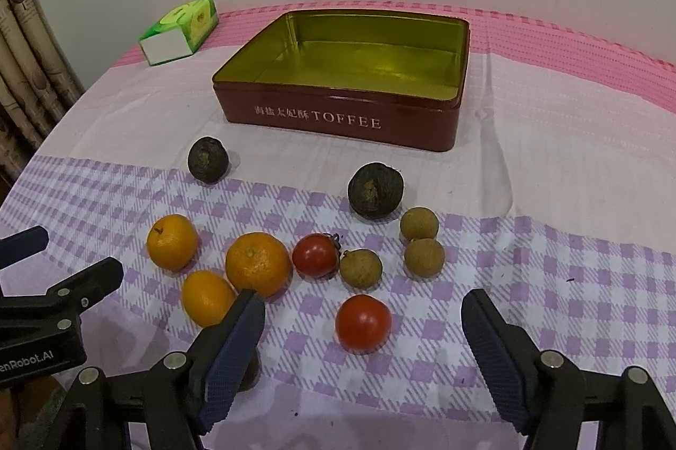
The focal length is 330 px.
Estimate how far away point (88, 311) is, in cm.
19.9
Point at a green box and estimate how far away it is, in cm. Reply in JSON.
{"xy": [180, 31], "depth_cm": 40.7}
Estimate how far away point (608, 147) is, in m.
0.260
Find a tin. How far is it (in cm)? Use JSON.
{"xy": [343, 95], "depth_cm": 25.1}
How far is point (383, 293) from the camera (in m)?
0.203
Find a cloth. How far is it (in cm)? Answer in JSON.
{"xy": [603, 176], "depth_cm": 24.0}
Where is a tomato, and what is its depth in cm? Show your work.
Position in the image: (315, 255)
Opposite edges: (291, 256), (340, 256)
Span in pixels = 340 − 291 = 49 px
True span ≈ 3.1 cm
Distance = focal length × true span ÷ span in pixels = 330 × 3.1 ÷ 49 = 20.9 cm
